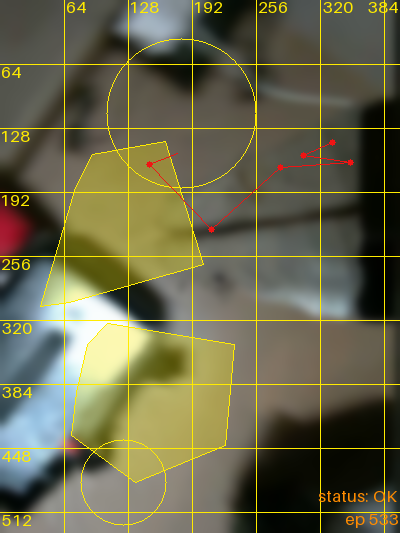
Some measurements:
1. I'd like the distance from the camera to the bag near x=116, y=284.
From the viewpoint of this photo, the bag near x=116, y=284 is 511 millimeters away.
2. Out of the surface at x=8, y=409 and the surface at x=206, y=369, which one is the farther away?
Looking at the surface at x=8, y=409 and the surface at x=206, y=369, the one further back is the surface at x=206, y=369.
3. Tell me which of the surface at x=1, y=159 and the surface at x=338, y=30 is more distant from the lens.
As for the surface at x=1, y=159 and the surface at x=338, y=30, the farther away is the surface at x=338, y=30.
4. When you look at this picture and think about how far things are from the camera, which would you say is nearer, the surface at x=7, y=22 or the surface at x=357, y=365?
The nearer to the camera, of the surface at x=7, y=22 and the surface at x=357, y=365, is the surface at x=7, y=22.
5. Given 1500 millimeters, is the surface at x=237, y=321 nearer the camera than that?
Yes.
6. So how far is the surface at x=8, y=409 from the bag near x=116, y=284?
As the crow flies, the surface at x=8, y=409 to the bag near x=116, y=284 is 200 millimeters.
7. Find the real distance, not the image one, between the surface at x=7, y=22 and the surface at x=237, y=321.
distance from the surface at x=7, y=22 to the surface at x=237, y=321 is roughly 517 millimeters
